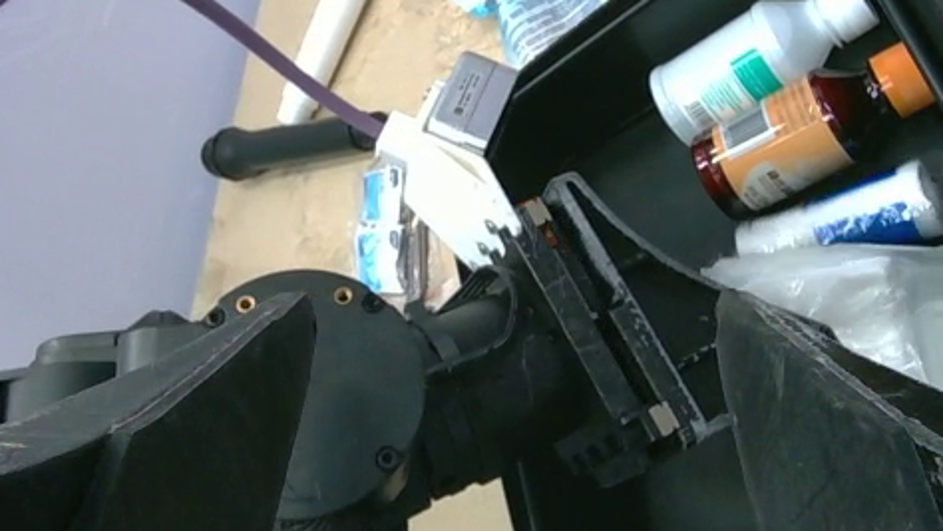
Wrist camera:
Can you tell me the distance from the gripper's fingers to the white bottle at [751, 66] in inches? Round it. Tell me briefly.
approx 9in
